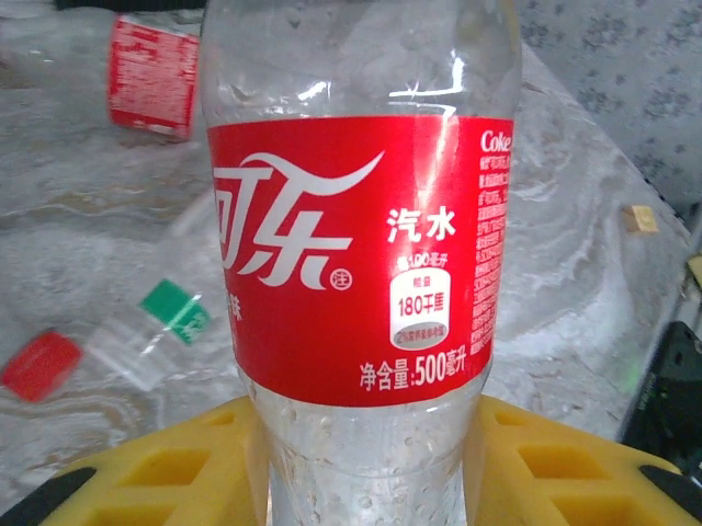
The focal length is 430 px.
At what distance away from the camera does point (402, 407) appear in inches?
2.79

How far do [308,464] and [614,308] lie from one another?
424 millimetres

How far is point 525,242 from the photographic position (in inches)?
15.46

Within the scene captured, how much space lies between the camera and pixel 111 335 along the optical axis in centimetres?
20.0

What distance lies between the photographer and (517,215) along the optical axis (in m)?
0.40

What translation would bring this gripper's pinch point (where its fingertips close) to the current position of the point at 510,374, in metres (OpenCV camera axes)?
(0.121, 0.053, 0.247)

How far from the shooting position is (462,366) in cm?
7.5

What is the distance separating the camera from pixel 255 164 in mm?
63

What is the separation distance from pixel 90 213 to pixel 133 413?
0.395ft

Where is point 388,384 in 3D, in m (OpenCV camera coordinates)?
(0.005, 0.019, 0.069)

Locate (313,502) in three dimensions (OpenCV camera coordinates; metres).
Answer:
(-0.008, 0.045, 0.080)

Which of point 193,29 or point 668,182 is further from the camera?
point 668,182

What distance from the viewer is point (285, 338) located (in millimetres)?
70

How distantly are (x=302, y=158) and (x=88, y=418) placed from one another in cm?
23.2

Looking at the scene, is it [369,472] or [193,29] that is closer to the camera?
[369,472]

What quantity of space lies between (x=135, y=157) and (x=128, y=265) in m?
0.07

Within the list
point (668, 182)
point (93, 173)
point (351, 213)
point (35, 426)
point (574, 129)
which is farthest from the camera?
point (668, 182)

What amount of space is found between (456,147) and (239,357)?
5.4 cm

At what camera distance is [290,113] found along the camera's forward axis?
61mm

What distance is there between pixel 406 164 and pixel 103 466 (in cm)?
6.4

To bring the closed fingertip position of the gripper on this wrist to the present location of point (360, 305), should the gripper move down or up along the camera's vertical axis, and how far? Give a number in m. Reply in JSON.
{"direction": "up", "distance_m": 0.029}

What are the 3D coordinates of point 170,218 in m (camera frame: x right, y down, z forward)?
(-0.118, -0.029, 0.273)

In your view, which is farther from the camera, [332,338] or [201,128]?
[201,128]

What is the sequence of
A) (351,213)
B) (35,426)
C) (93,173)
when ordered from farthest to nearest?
1. (93,173)
2. (35,426)
3. (351,213)

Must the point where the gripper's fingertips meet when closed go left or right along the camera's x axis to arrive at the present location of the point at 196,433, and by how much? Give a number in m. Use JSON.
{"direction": "left", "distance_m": 0.029}

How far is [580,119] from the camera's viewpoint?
0.49 metres

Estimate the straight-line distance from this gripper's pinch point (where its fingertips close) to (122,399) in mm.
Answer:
194
